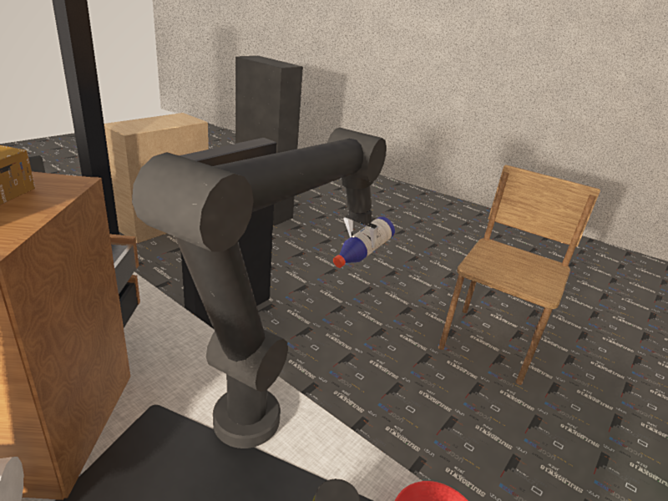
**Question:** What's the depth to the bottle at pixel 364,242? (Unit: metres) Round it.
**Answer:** 1.20 meters

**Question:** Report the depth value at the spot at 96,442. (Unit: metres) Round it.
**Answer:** 0.88 meters

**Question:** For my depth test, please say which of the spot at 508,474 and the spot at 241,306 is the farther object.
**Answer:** the spot at 508,474

